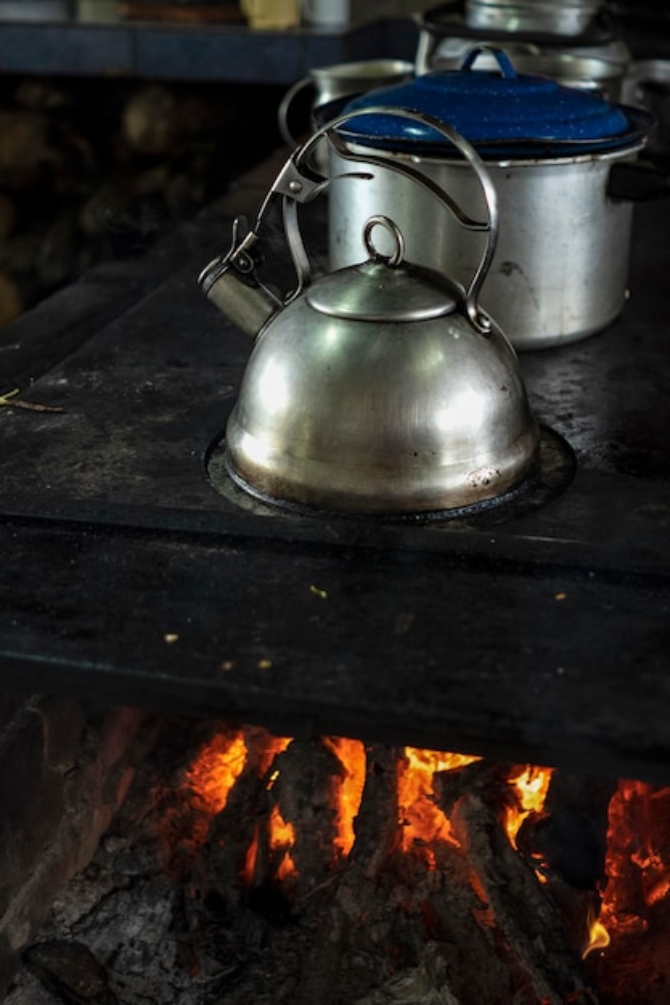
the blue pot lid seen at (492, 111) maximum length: 0.22m
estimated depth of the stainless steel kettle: 1.24m
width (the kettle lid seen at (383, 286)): 0.09m
